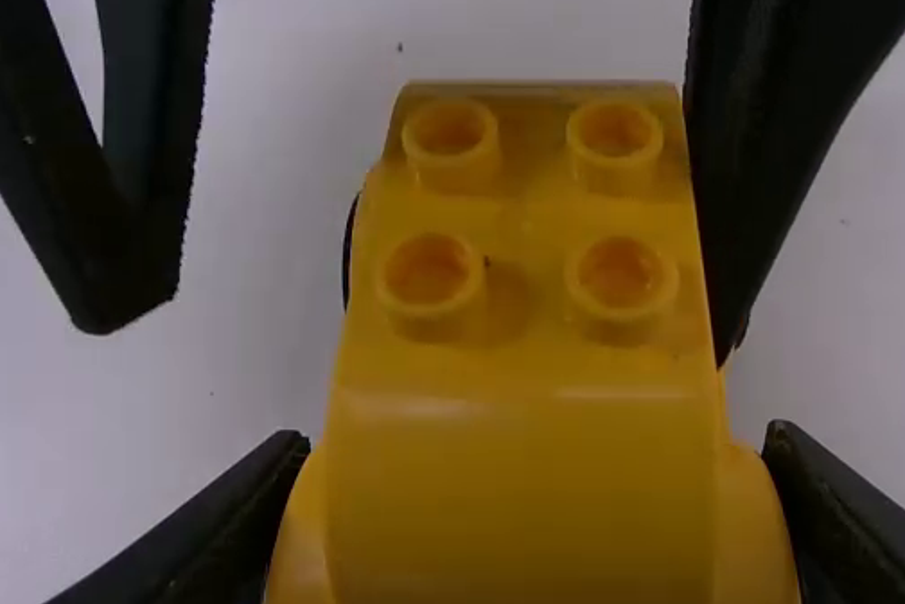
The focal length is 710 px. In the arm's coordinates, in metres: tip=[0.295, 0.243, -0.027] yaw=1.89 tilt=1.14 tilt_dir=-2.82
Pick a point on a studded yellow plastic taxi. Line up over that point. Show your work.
Studded yellow plastic taxi: pixel (525, 489)
Spot straight below the gripper: (531, 468)
Error right in the picture ≈ 0.000 m
Error up in the picture ≈ -0.014 m
Picture right, in the arm's axes = (cos(yaw), sin(yaw)) = (cos(1.89), sin(1.89)) = (-0.314, 0.949)
Picture up, in the arm's axes = (-sin(yaw), cos(yaw)) = (-0.949, -0.314)
Move = error right × picture right + error up × picture up = 0.000 × (-0.314, 0.949) + (-0.014) × (-0.949, -0.314) = (0.013, 0.004) m
Target = tip + move = (0.295, 0.243) + (0.013, 0.004) = (0.308, 0.247) m
Length of the move = √(0.013² + 0.004²) = 0.014 m
Lined up before moving (within 0.02 m)? 0.014 < 0.02, so yes
